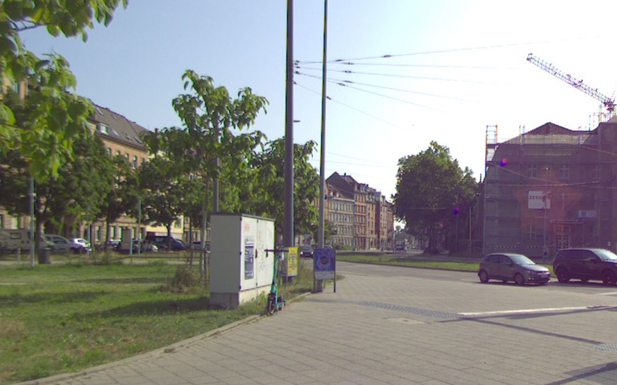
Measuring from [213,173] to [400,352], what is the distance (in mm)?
10082

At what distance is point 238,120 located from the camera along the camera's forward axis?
17.2 meters

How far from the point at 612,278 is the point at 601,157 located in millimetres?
41169

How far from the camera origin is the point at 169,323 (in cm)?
981

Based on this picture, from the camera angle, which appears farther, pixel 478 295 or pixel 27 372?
pixel 478 295

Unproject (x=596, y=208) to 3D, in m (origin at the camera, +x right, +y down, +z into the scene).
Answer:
(31.33, 1.47, 63.97)

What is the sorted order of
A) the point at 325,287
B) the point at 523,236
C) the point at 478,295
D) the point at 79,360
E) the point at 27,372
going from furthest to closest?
the point at 523,236 → the point at 325,287 → the point at 478,295 → the point at 79,360 → the point at 27,372

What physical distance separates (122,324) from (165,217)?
57.3 meters

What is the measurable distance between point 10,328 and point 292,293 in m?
8.03

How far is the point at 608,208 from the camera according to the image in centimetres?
6515

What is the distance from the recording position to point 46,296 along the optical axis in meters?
14.4

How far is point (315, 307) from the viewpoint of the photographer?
42.7 ft

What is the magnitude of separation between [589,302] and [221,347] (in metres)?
12.0

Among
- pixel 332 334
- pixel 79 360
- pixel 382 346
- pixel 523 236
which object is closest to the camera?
pixel 79 360

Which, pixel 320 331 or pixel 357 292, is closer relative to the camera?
pixel 320 331

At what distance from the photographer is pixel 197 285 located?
16.4 m

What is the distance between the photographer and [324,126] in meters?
18.5

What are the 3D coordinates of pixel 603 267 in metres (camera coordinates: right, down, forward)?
(13.59, 3.27, 26.76)

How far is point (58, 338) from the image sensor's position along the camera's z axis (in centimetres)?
851

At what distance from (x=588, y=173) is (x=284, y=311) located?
62.4m

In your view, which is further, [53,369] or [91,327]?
[91,327]

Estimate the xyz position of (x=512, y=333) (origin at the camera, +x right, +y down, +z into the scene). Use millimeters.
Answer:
(3406, 2265, 9852)

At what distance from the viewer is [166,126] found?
17.8 m
